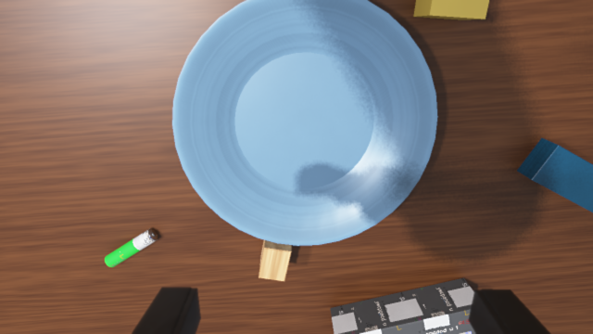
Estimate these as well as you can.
> Measure the plate at (305, 118) to the point at (66, 85), straight line. Spell it out.
Sixteen centimetres.
> Length of the straight line joining the battery at (131, 248) and the block at (274, 261)? Spell it out.
Eleven centimetres.
> Say the depth of the battery at (131, 248). Spell it out.
Twenty-eight centimetres.
> From the camera's point of view, how much farther is the point at (435, 329) than the point at (526, 8)? Spell it out.
Five centimetres.
